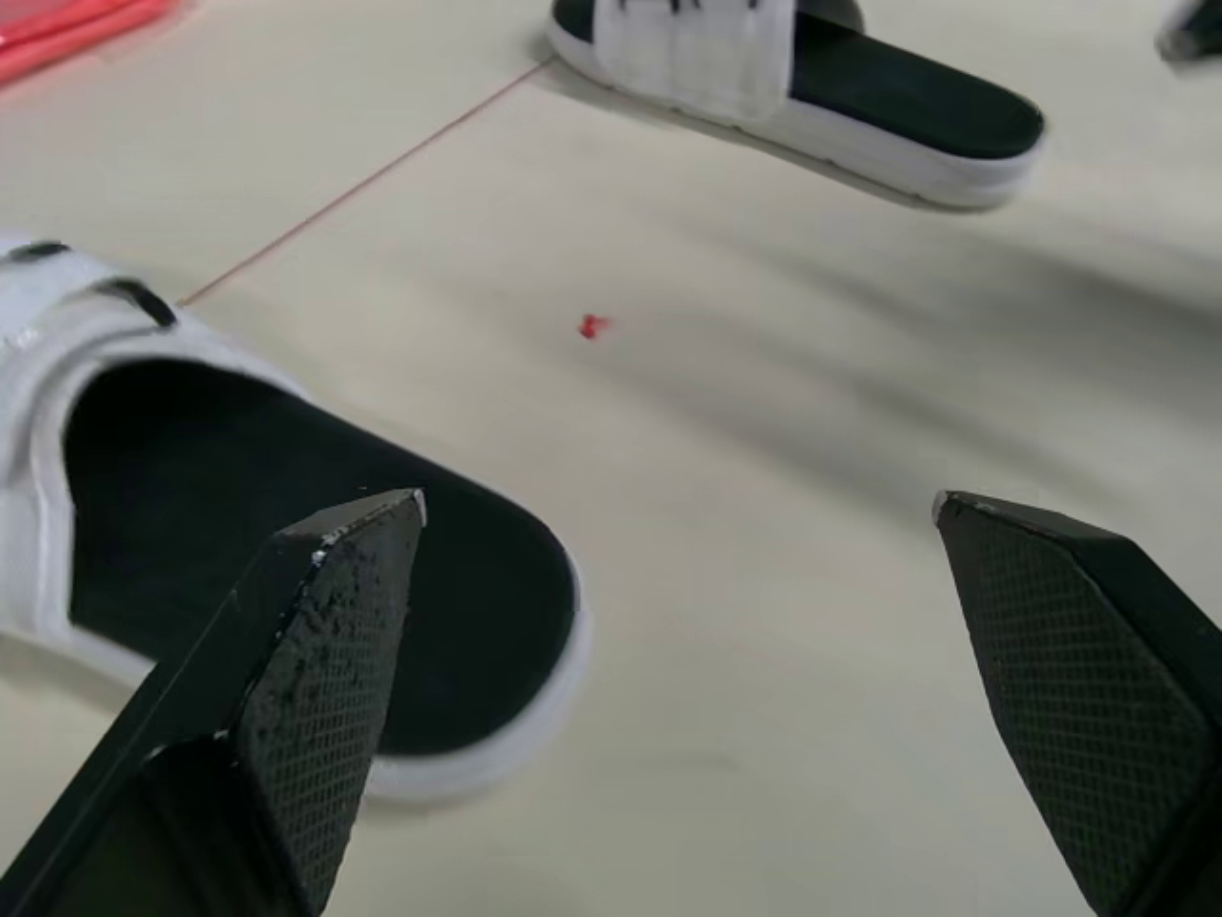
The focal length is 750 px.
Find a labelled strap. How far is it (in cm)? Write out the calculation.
Location: (715, 58)
Opposite edges: (600, 61), (791, 61)
Apparent span = 791 - 600 = 191 px
Actual span ≈ 9.3 cm
Distance from the camera = focal length * actual span / apparent span = 750 * 9.3 / 191 = 36.5 cm
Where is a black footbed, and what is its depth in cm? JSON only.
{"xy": [860, 94], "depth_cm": 35.4}
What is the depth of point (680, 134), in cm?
37.4
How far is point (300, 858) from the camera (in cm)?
6.4
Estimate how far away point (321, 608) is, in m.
0.07
